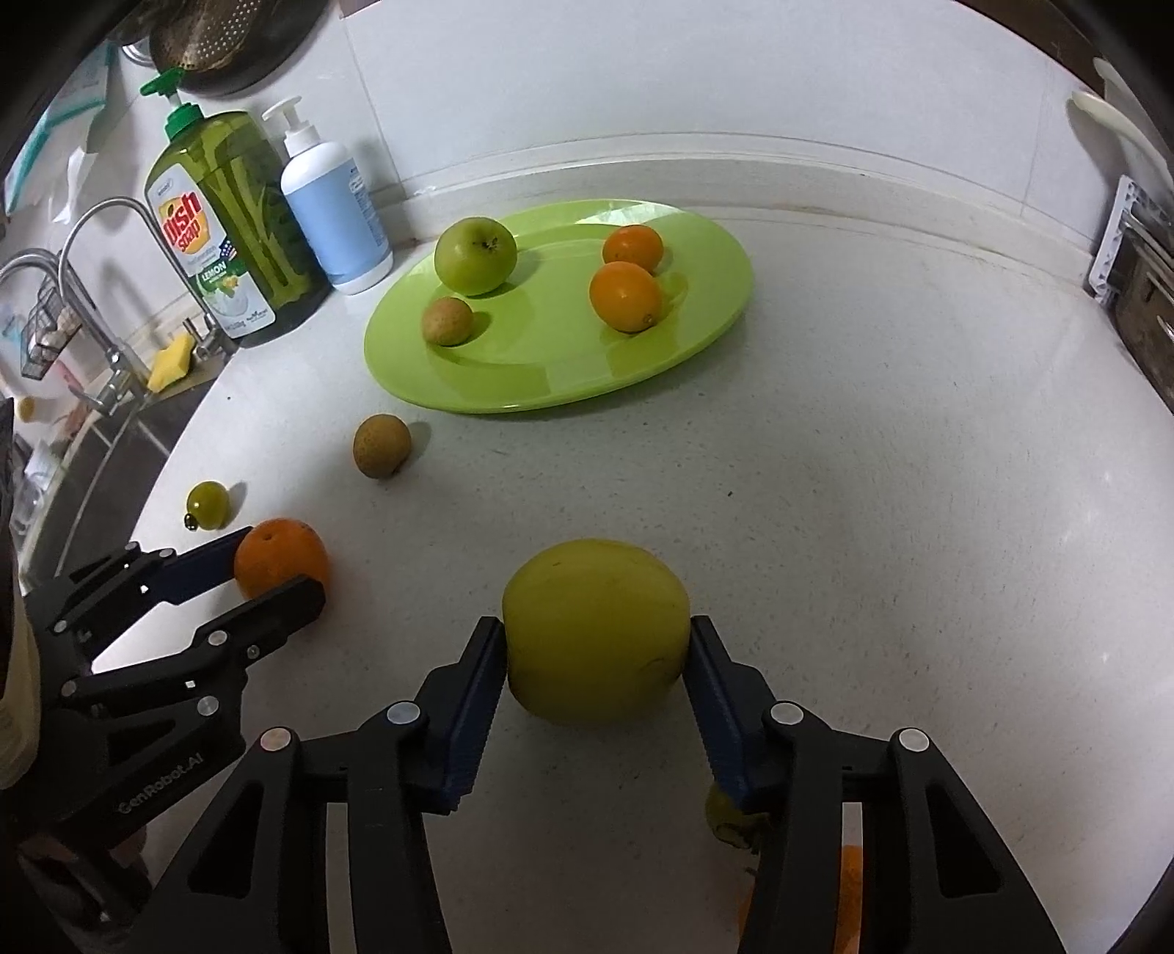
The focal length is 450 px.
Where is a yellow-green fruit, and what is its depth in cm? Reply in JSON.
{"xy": [596, 639], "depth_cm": 9.6}
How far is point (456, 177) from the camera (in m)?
0.302
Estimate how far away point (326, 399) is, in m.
0.235
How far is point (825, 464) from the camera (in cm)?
16.0
